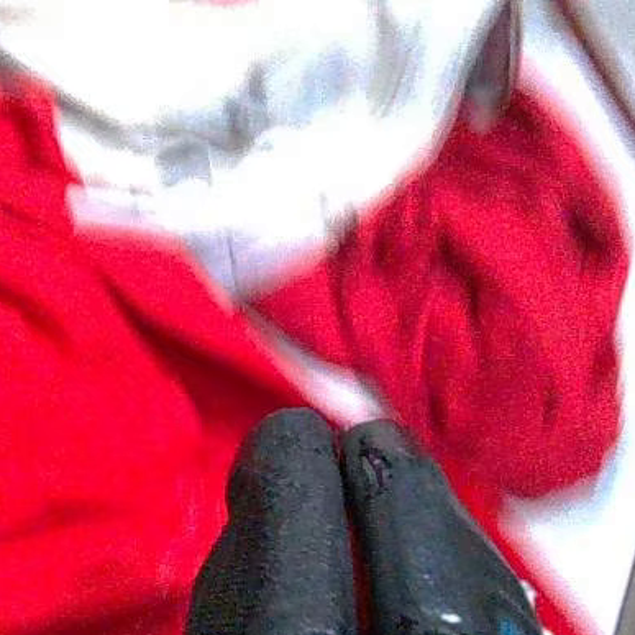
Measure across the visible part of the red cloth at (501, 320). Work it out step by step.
Real span ≈ 13.3 cm
Endpoints: (392, 194), (611, 445)
Apparent span = sqrt((611 - 392)^2 + (445 - 194)^2) = 333 px
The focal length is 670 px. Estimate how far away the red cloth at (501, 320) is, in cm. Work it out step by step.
Depth = focal length * real span / apparent span = 670 * 13.3 / 333 = 26.8 cm
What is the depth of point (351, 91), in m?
0.323
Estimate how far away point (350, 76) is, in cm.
32.0
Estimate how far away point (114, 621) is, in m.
0.154
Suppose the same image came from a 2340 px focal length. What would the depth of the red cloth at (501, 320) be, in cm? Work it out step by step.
Depth = focal length * real span / apparent span = 2340 * 13.3 / 333 = 93.5 cm
